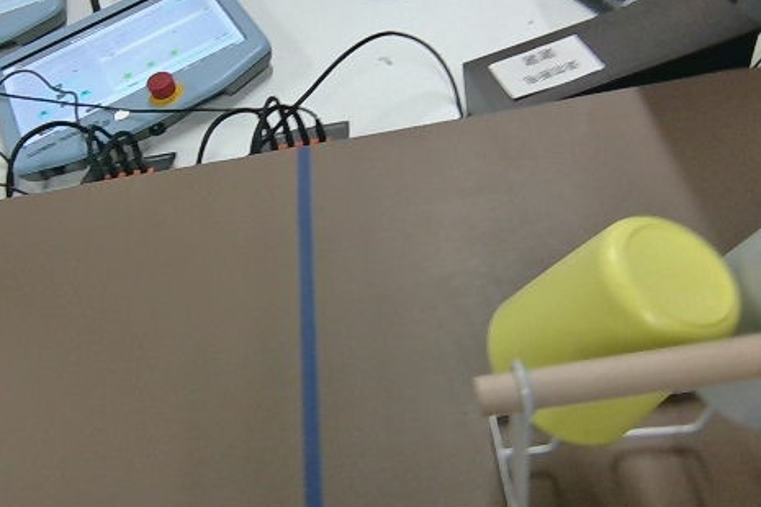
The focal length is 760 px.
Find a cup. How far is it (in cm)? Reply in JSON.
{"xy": [647, 285], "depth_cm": 27.5}
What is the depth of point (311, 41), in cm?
83.3
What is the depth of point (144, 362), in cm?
49.4
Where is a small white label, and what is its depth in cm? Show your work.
Pixel: (558, 62)
Opposite edges: (499, 82), (591, 51)
Apparent size = √((591 - 499)² + (82 - 51)²) = 97 px
Real size ≈ 8.1 cm
Depth = focal length × real size / apparent size = 760 × 8.1 / 97 = 63.5 cm
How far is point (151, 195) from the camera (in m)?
0.591
